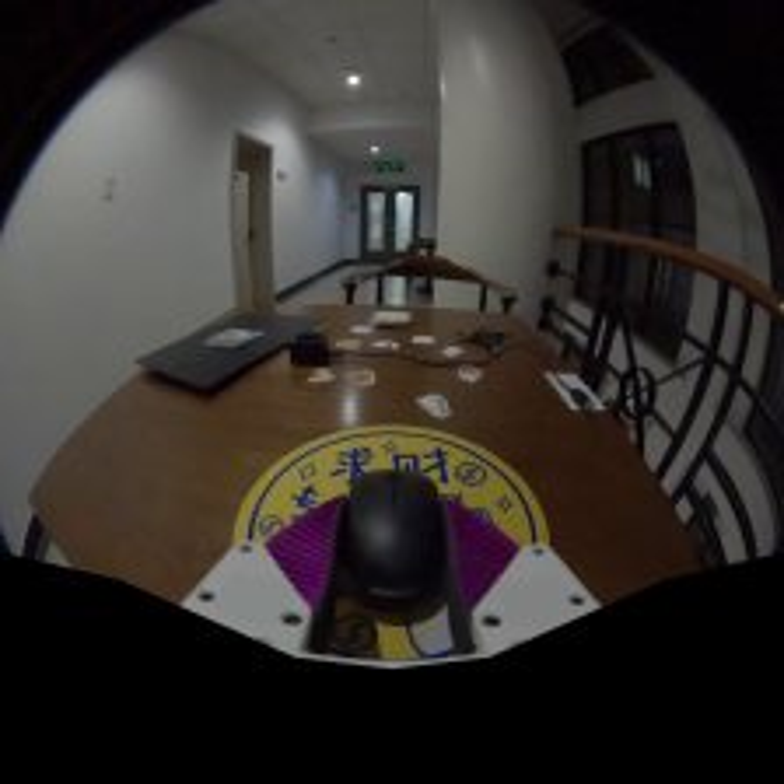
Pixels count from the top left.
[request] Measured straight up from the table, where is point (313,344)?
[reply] 0.027 m.
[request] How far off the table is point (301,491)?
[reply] 0.000 m.
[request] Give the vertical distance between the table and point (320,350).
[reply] 0.019 m.
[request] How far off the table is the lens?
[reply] 0.171 m.
